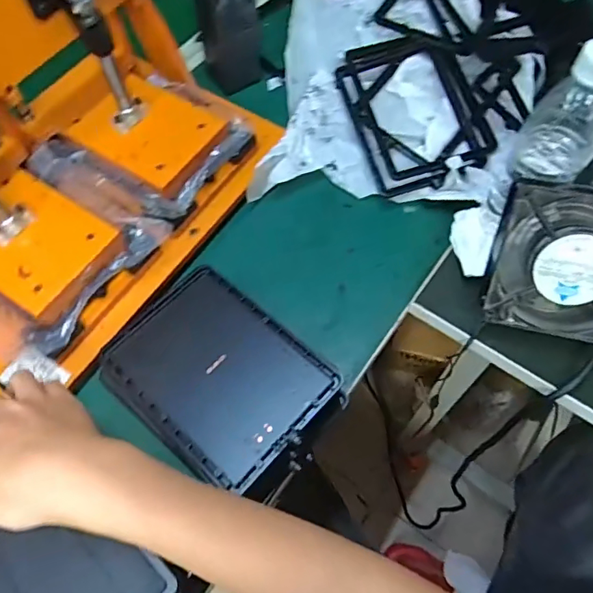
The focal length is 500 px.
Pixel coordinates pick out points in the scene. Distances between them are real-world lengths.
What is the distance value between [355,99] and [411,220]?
14.9cm

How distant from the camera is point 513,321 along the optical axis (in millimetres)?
432

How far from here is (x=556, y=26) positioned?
1.915ft

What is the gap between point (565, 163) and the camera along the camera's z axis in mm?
434

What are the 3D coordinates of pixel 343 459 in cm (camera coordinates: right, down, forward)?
(10.4, 35.8, 111.1)

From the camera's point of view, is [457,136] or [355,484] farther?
[355,484]

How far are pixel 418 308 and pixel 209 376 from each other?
0.681 ft

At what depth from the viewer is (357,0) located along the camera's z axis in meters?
0.638

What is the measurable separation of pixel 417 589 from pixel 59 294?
35.7 cm

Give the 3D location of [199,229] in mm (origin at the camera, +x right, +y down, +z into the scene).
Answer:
(-98, -68, 511)

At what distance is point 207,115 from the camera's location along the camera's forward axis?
522 mm

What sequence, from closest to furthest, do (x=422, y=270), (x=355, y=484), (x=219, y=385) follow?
(x=219, y=385)
(x=422, y=270)
(x=355, y=484)

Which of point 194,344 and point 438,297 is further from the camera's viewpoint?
point 438,297

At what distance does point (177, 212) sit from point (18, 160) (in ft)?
0.551

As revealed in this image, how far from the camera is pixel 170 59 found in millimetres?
550

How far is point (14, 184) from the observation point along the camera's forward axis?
1.598 ft

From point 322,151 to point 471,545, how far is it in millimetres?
898

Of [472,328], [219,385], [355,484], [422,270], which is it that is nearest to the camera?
[219,385]

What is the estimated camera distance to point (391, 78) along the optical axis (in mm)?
569

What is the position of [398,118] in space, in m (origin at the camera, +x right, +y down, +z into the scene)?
(0.117, -0.204, 0.577)

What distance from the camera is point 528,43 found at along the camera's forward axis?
521 mm

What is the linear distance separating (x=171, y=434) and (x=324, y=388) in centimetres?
11.8

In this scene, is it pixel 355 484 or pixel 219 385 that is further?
pixel 355 484
